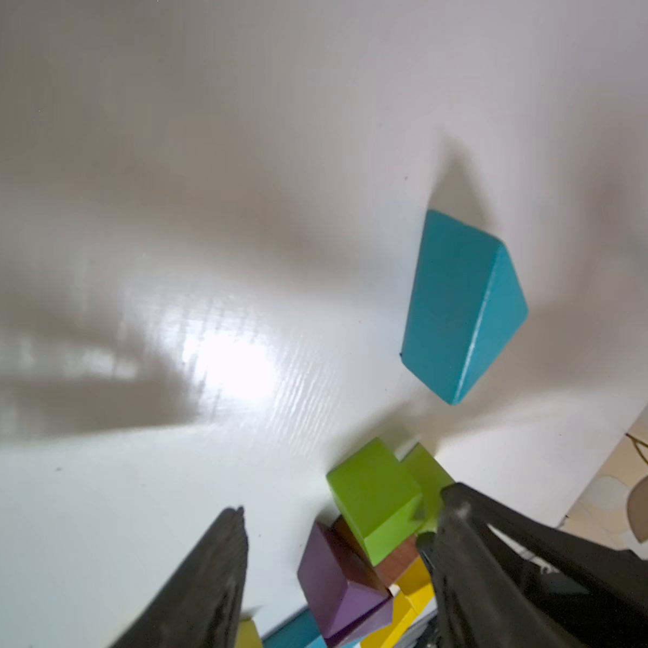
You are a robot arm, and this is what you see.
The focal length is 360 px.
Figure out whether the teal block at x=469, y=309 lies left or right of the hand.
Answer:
right
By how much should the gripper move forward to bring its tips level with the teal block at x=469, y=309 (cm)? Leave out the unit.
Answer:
4.0
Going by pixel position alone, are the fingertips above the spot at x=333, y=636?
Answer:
yes
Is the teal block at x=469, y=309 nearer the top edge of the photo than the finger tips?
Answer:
yes
